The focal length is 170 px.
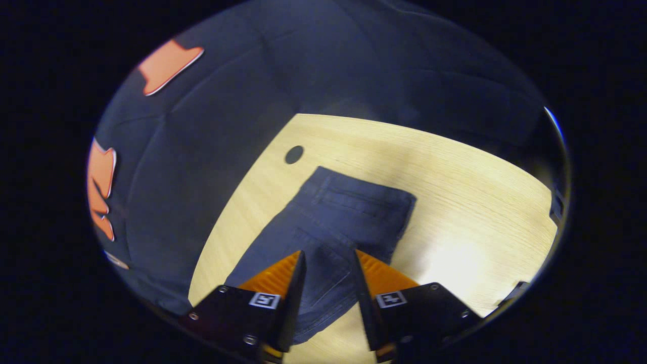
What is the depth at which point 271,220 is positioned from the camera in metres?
0.295

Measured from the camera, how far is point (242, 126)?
0.390 m

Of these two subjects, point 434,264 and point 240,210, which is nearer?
point 434,264

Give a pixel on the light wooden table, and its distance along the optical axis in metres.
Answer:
(455, 202), 0.169 metres

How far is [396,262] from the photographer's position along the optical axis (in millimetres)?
170

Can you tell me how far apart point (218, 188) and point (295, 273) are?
0.426 metres

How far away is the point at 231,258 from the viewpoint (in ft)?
0.995

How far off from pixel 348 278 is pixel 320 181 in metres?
0.185

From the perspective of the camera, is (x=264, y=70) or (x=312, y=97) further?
(x=312, y=97)

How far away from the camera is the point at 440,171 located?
20.2cm

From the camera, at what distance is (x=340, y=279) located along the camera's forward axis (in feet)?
0.578

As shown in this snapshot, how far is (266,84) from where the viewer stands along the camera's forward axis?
1.196 ft

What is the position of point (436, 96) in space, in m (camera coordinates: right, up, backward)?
(0.441, 0.399, -0.426)

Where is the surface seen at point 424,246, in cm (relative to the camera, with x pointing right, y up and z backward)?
(12.6, -8.7, -16.4)

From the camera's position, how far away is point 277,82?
15.07 inches

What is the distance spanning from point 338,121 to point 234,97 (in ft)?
0.960

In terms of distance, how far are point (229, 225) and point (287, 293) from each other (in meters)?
0.370

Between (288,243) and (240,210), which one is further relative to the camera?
(240,210)
